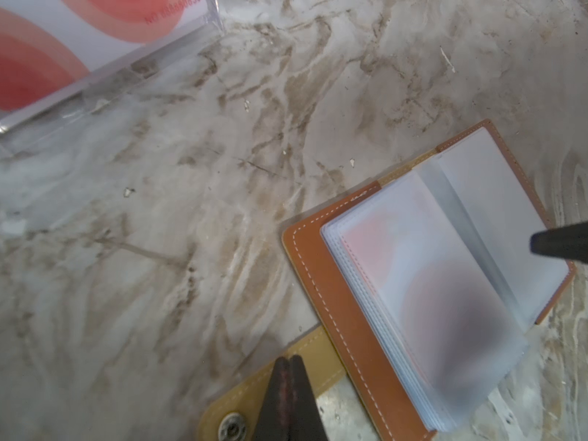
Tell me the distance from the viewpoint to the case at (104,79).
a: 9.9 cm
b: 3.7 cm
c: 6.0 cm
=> a
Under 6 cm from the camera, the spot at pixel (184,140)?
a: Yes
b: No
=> b
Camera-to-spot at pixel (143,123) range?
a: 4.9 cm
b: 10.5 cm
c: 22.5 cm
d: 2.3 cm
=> b
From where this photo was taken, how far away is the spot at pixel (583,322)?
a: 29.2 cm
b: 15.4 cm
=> b
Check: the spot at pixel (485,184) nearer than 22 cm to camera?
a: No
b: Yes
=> b
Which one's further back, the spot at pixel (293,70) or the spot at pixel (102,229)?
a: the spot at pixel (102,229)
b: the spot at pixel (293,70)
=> b
